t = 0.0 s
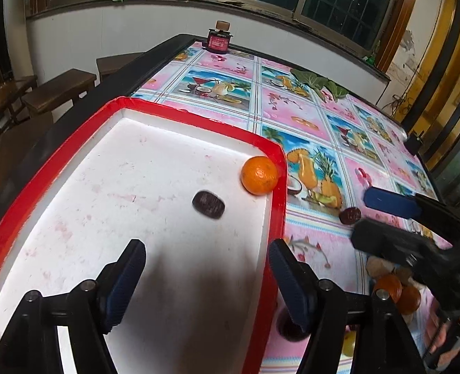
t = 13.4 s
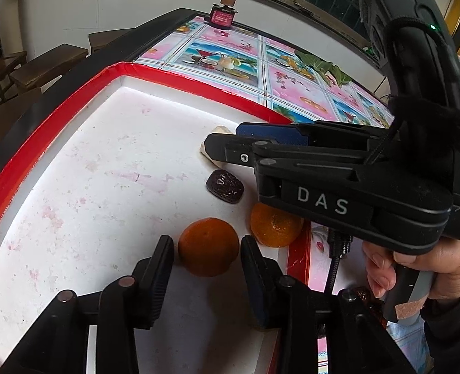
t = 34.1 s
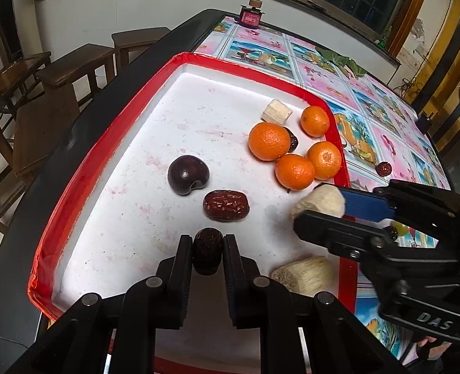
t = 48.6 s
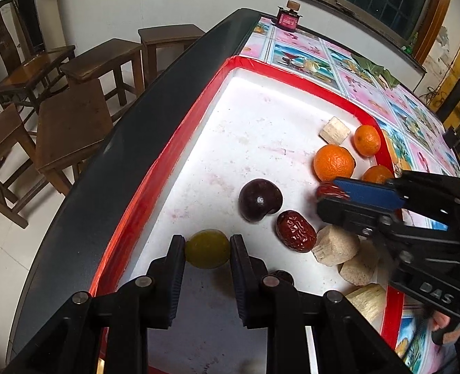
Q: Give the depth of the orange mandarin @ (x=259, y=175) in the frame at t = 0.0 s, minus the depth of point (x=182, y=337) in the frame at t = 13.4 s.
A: 91 millimeters
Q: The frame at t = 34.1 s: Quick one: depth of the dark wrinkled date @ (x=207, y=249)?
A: 112 millimeters
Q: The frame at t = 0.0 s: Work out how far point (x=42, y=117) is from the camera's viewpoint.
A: 550 millimeters
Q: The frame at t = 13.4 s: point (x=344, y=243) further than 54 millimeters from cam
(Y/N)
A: Y
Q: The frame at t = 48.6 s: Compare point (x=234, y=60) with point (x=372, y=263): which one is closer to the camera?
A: point (x=372, y=263)
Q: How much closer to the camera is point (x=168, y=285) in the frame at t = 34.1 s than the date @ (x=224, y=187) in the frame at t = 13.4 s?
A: 71 millimeters
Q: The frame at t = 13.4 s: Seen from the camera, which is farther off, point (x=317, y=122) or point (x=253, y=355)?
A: point (x=317, y=122)
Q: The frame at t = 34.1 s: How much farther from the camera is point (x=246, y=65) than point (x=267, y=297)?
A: 234 millimeters
